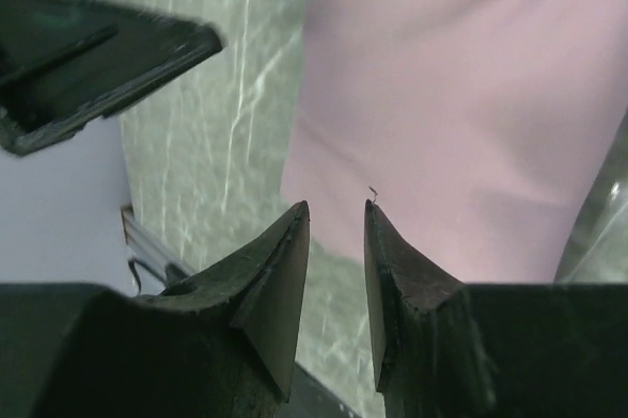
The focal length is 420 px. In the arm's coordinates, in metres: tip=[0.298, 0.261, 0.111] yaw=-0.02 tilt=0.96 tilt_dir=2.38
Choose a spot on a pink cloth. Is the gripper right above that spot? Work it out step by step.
Pink cloth: at (477, 39)
Where the gripper would land: (466, 163)
Gap right in the image ≈ 0.003 m
Gap up in the image ≈ 0.058 m
Image right, in the arm's axes = (cos(yaw), sin(yaw)) = (cos(-0.02), sin(-0.02)) = (1.000, -0.020)
Image up, in the arm's axes = (-sin(yaw), cos(yaw)) = (0.020, 1.000)
Move = gap right × image right + gap up × image up = 0.003 × (1.000, -0.020) + 0.058 × (0.020, 1.000) = (0.004, 0.058) m
Goal = tip + move = (0.298, 0.261) + (0.004, 0.058) = (0.302, 0.319) m
Distance to move = √(0.004² + 0.058²) = 0.058 m
Lined up (within 0.02 m)? 0.058 ≥ 0.02, so no
